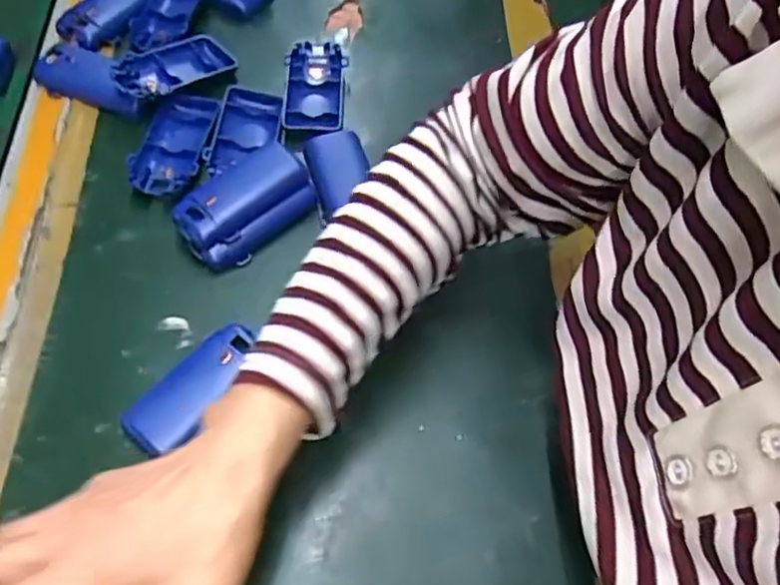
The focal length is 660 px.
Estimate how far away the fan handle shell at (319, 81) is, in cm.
52.9
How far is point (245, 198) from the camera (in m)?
0.446
